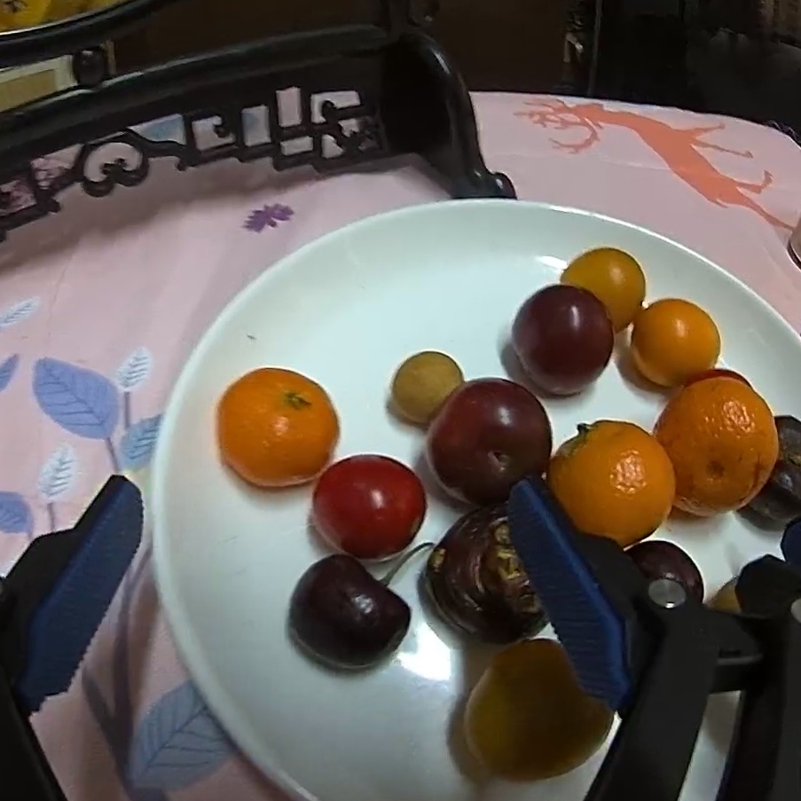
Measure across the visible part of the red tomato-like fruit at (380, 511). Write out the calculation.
Real span ≈ 3.2 cm
Edges: (315, 486), (421, 527)
Apparent span = sqrt((421 - 315)^2 + (527 - 486)^2) = 114 px
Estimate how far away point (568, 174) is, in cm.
32.1
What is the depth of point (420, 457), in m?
0.18
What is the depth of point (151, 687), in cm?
12.6
